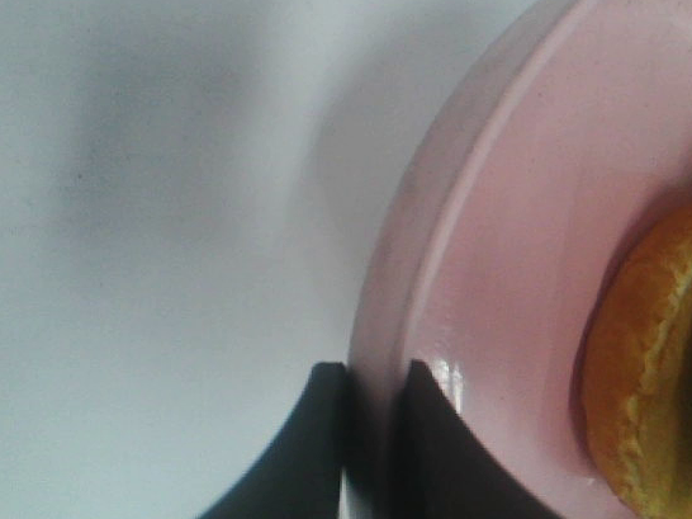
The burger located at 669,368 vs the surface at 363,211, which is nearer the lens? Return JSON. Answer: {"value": "burger located at 669,368"}
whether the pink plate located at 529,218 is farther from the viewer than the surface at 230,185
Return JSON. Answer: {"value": false}
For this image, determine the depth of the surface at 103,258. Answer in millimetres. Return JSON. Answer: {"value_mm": 170}
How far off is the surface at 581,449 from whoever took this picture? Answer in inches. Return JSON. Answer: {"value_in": 6.8}
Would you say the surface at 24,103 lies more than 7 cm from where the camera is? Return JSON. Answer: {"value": true}
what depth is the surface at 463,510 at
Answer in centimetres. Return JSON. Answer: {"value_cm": 7.2}
